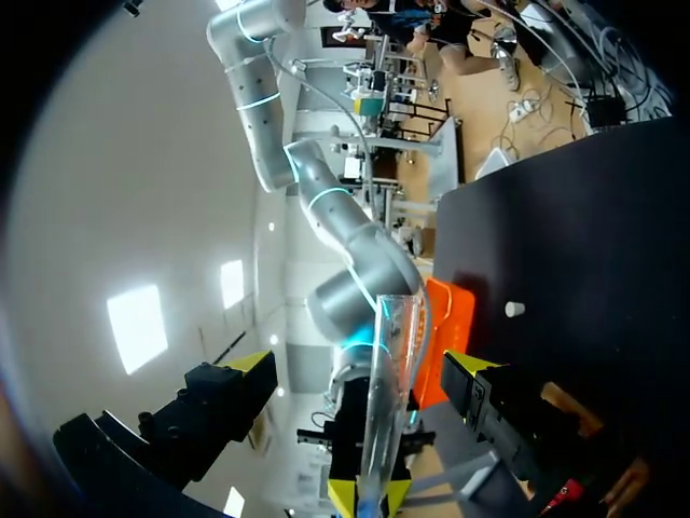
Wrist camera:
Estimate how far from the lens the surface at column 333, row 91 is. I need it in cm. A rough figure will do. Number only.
446

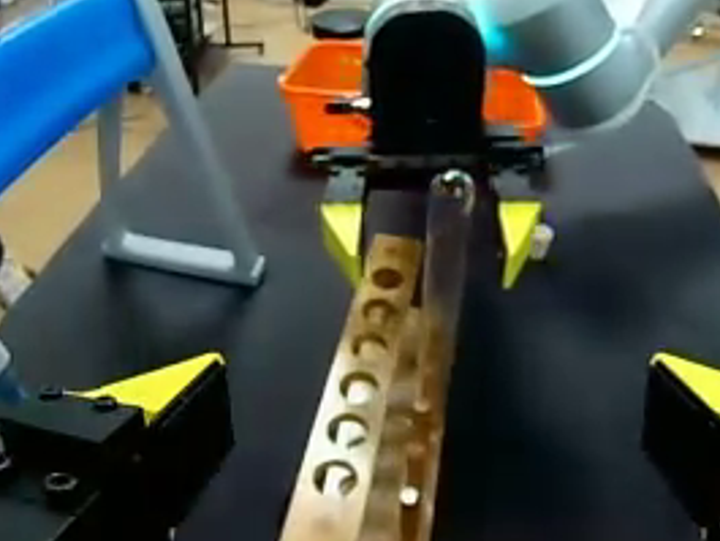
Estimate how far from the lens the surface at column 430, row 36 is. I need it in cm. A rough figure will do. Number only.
30

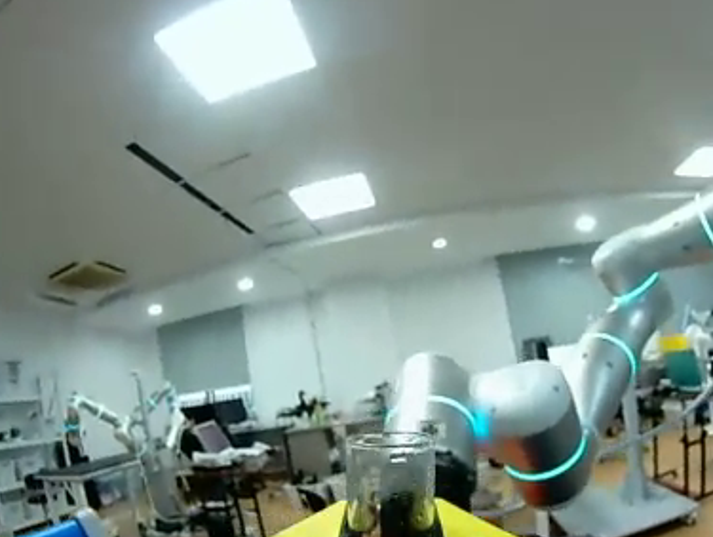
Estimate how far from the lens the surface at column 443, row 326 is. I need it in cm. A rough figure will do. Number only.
512

